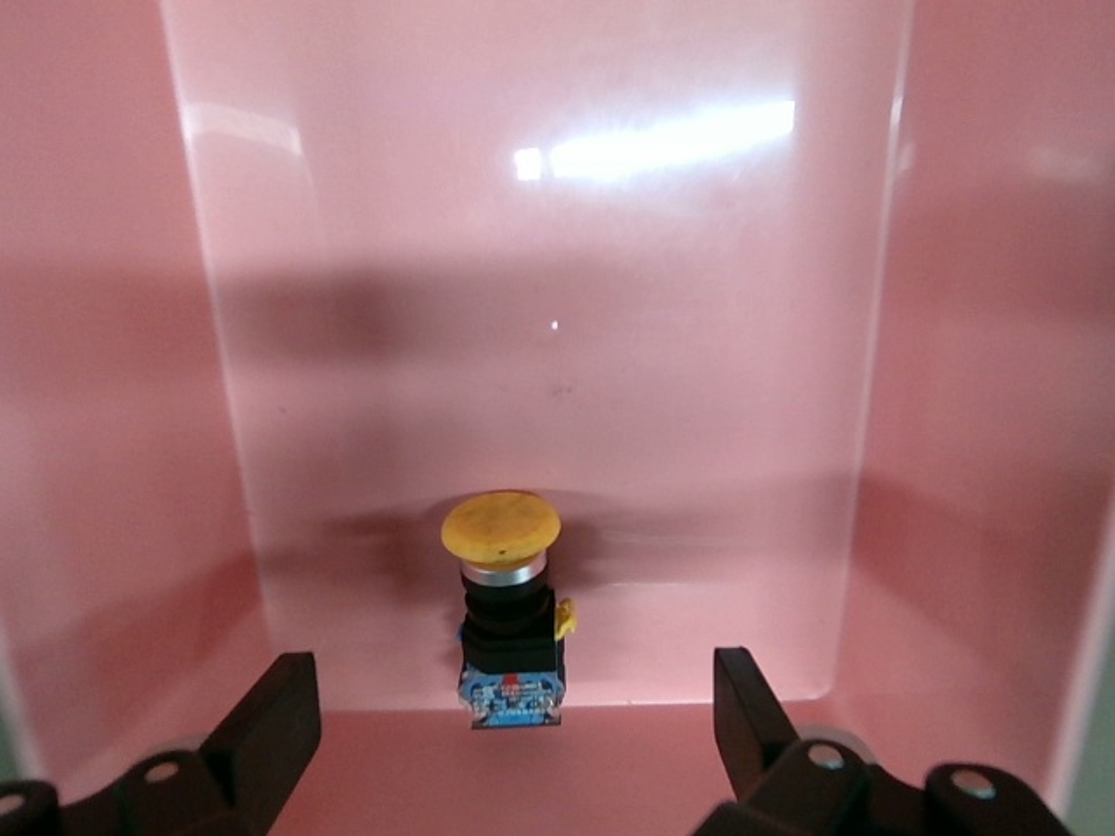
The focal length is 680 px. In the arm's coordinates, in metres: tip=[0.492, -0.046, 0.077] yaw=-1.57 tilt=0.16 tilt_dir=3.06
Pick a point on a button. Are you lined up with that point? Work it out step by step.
Button: at (504, 610)
Going straight down, the gripper lands at: (527, 565)
Offset right in the picture ≈ -0.008 m
Offset up in the picture ≈ -0.017 m
Picture right, in the arm's axes = (cos(yaw), sin(yaw)) = (cos(-1.57), sin(-1.57)) = (0.001, -1.000)
Picture up, in the arm's axes = (-sin(yaw), cos(yaw)) = (1.000, 0.001)
Move = offset right · picture right + offset up · picture up = -0.008 · (0.001, -1.000) + (-0.017) · (1.000, 0.001) = (-0.017, 0.008) m
Target = tip + move = (0.492, -0.046) + (-0.017, 0.008) = (0.475, -0.038) m
Length of the move = √((-0.017)² + 0.008²) = 0.019 m
Lined up (within 0.02 m)? 0.019 < 0.02, so yes
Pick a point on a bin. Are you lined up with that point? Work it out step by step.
Bin: at (107, 436)
Going straight down, the gripper lands at: (527, 565)
Offset right in the picture ≈ -0.110 m
Offset up in the picture ≈ 0.050 m
Picture right, in the arm's axes = (cos(yaw), sin(yaw)) = (cos(-1.57), sin(-1.57)) = (0.001, -1.000)
Picture up, in the arm's axes = (-sin(yaw), cos(yaw)) = (1.000, 0.001)
Move = offset right · picture right + offset up · picture up = -0.110 · (0.001, -1.000) + 0.050 · (1.000, 0.001) = (0.050, 0.110) m
Target = tip + move = (0.492, -0.046) + (0.050, 0.110) = (0.542, 0.064) m
Length of the move = √(0.050² + 0.110²) = 0.121 m
Lined up (within 0.02 m)? 0.121 ≥ 0.02, so no
